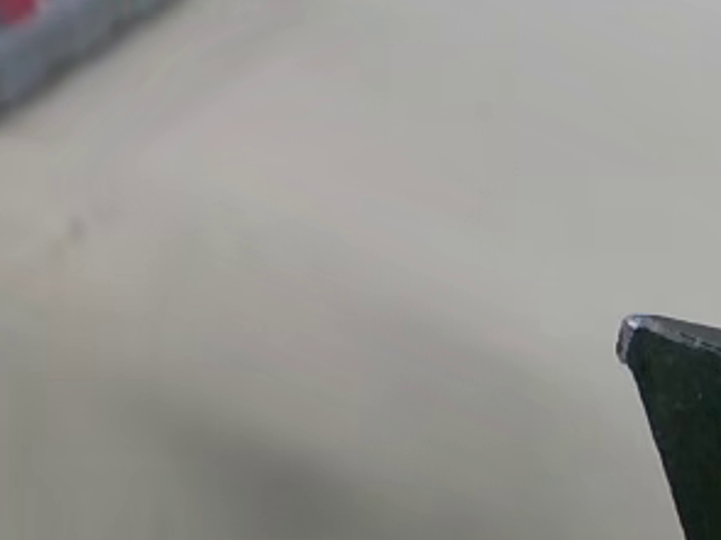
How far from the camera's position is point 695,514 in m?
0.09

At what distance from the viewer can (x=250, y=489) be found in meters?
0.16

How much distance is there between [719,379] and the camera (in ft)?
0.29

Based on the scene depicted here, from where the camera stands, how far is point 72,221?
0.21 metres

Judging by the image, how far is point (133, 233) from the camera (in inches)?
8.24

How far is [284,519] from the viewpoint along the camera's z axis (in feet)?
0.50
